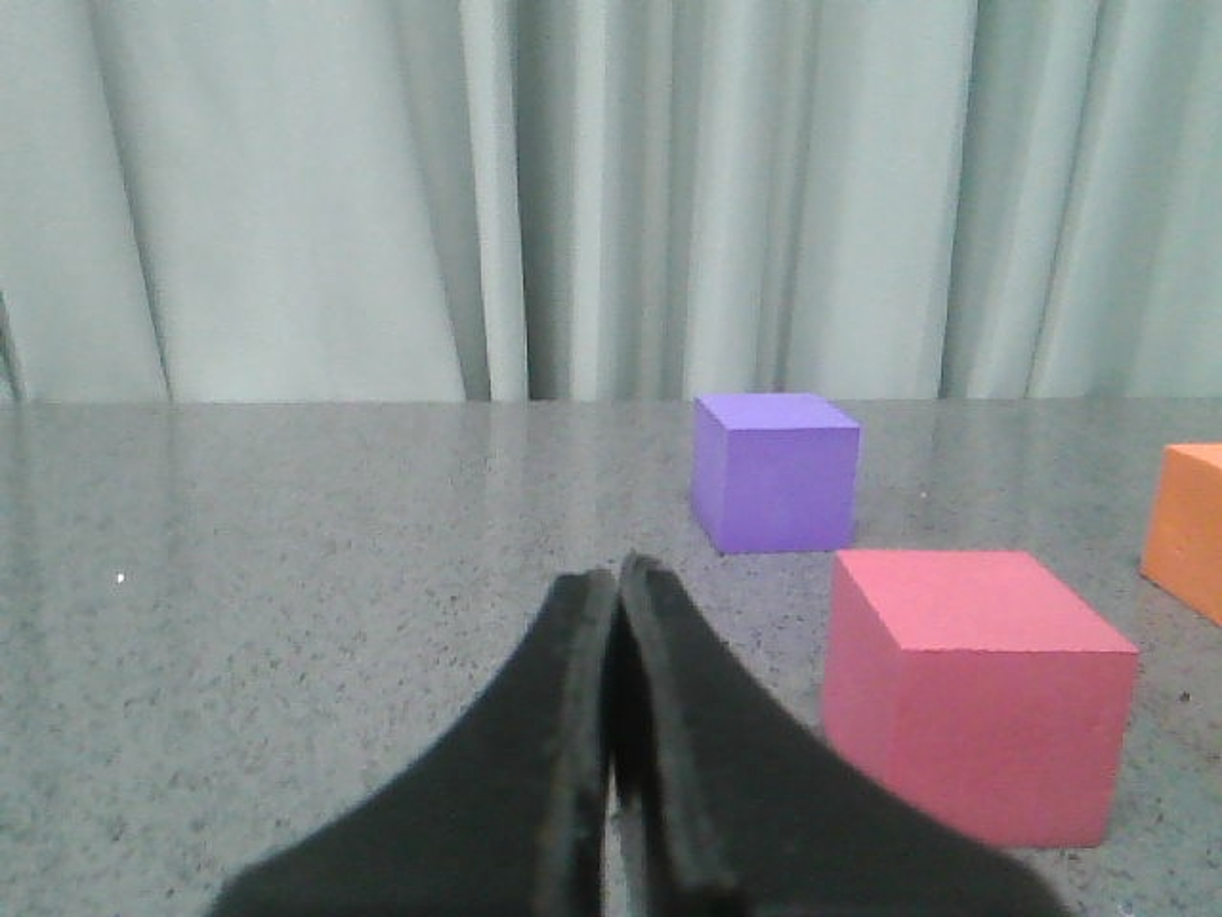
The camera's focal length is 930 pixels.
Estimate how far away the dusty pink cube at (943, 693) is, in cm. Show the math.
True size: about 8.2 cm
Endpoints: (825, 683), (1128, 709)
Size in pixels = sqrt((1128 - 825)^2 + (709 - 683)^2) = 304 px
Distance from the camera = focal length * true size / size in pixels = 930 * 8.2 / 304 = 25.1 cm
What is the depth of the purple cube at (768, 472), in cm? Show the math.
True size: about 7.6 cm
Endpoints: (694, 472), (854, 472)
Size in pixels = 854 - 694 = 160 px
Distance from the camera = focal length * true size / size in pixels = 930 * 7.6 / 160 = 44.2 cm
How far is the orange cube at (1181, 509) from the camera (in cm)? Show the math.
True size: about 6.3 cm
Endpoints: (1181, 446), (1181, 598)
Size in pixels = 598 - 446 = 152 px
Distance from the camera = focal length * true size / size in pixels = 930 * 6.3 / 152 = 38.5 cm
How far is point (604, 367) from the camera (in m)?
0.678
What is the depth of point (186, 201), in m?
0.611
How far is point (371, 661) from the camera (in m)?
0.326
